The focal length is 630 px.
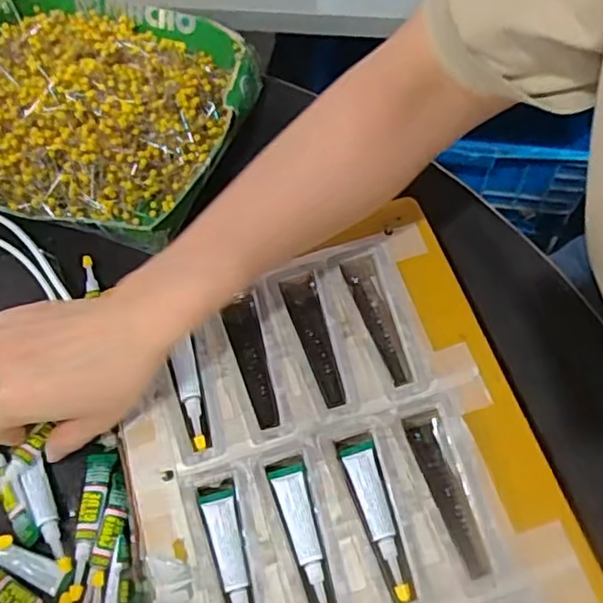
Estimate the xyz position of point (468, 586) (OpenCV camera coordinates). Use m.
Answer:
(0.087, 0.148, 0.325)

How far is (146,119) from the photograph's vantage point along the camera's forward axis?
1.659 ft

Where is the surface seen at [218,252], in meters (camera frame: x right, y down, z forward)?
(-0.044, -0.026, 0.339)

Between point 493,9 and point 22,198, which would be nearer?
point 493,9

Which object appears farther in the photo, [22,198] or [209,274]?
[22,198]

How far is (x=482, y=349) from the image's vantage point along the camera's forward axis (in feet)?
1.27

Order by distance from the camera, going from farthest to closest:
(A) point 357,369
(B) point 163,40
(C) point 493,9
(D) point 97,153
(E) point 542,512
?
(B) point 163,40 > (D) point 97,153 > (A) point 357,369 > (E) point 542,512 > (C) point 493,9

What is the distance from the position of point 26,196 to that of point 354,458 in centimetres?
32.9

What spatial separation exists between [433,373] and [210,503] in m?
0.15

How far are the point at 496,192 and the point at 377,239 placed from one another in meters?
0.45

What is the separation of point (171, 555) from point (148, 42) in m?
0.42

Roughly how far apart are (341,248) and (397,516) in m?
0.17

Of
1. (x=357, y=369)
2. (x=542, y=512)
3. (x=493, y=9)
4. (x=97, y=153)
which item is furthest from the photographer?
(x=97, y=153)

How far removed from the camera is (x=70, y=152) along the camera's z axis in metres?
0.49

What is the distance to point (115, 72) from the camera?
1.707 ft

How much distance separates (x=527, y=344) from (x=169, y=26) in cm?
41.0

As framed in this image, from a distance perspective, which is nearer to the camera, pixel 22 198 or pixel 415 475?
pixel 415 475

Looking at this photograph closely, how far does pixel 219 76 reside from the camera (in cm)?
55.1

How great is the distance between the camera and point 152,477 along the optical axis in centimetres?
36.6

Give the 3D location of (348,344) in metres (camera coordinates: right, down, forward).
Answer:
(0.030, 0.027, 0.395)

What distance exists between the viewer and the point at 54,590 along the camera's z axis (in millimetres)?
373

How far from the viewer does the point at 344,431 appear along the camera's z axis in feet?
1.21

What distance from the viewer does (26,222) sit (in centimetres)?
49.0
